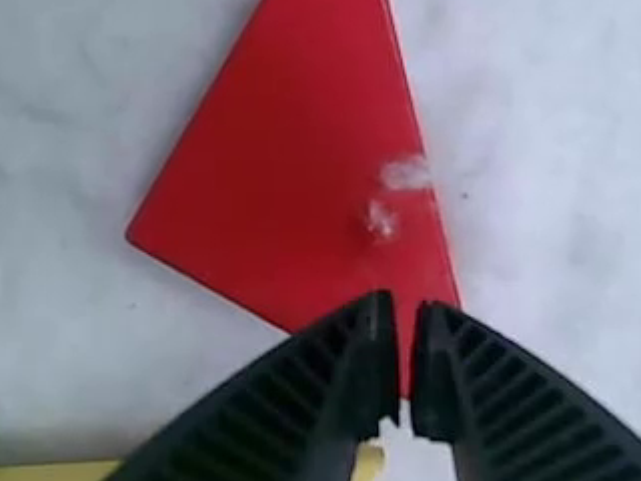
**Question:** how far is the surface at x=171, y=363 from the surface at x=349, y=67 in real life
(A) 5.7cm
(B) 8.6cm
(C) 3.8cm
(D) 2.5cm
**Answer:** (A) 5.7cm

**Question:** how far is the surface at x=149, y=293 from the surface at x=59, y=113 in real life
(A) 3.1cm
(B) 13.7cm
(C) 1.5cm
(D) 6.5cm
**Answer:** (A) 3.1cm

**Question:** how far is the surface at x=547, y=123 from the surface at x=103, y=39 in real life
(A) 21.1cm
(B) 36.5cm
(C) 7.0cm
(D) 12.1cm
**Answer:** (C) 7.0cm

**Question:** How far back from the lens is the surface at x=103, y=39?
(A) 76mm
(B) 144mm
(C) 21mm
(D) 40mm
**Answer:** (B) 144mm

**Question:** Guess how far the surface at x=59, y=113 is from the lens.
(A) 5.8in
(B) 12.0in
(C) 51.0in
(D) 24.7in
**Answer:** (A) 5.8in

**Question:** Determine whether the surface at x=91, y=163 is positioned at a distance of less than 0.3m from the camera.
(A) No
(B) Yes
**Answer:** (B) Yes

